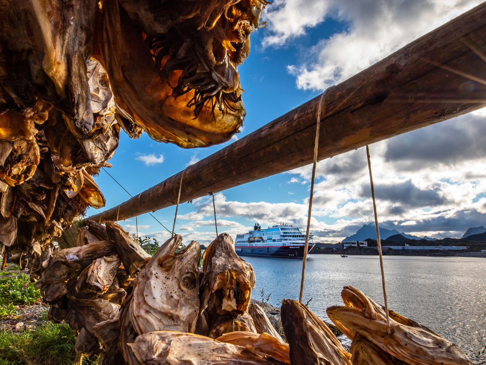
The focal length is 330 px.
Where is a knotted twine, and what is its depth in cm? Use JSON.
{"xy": [310, 201], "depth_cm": 50.6}
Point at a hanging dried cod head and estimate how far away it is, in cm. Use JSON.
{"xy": [399, 337], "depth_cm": 45.6}
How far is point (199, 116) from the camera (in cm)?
55.7
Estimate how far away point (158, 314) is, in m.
0.532
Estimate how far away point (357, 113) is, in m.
0.475
